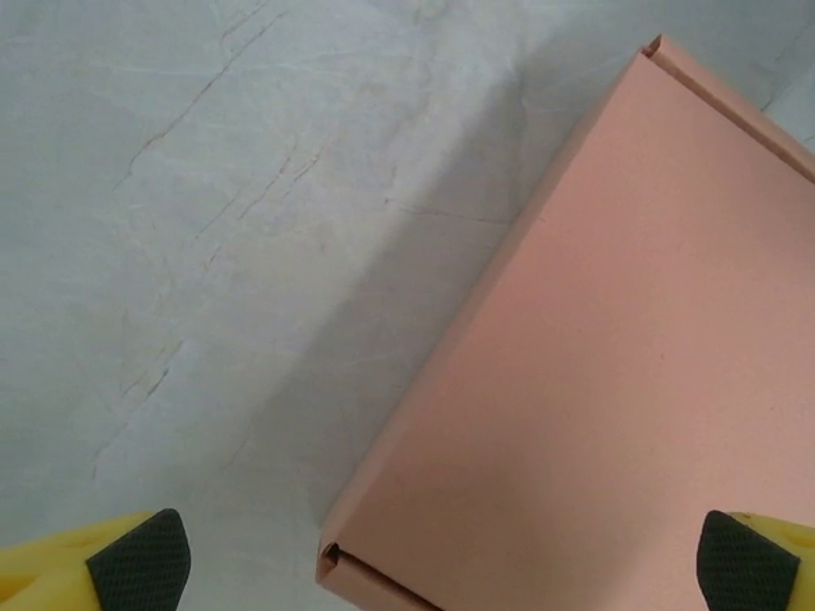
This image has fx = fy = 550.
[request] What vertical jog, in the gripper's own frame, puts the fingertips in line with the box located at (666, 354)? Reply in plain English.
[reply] According to the wrist camera, the box sits relative to the claw's center line at 0.012 m up.
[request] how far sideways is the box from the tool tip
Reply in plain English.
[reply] The sideways correction needed to align the end effector with the box is 0.054 m right.
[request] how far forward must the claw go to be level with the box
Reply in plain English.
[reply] The forward offset of the box from the gripper's fingertips along the tool axis is 0.047 m.
